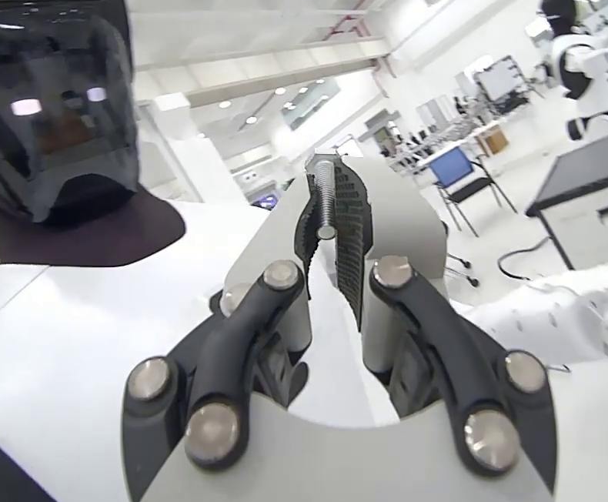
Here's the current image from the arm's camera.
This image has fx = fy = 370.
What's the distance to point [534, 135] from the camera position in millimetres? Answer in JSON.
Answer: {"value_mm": 4553}
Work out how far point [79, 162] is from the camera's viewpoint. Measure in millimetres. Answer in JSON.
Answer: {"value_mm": 324}
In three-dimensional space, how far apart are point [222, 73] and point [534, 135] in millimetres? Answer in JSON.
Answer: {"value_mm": 4840}
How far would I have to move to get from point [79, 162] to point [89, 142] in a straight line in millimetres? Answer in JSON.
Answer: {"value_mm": 18}
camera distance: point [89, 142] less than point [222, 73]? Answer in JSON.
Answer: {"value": true}
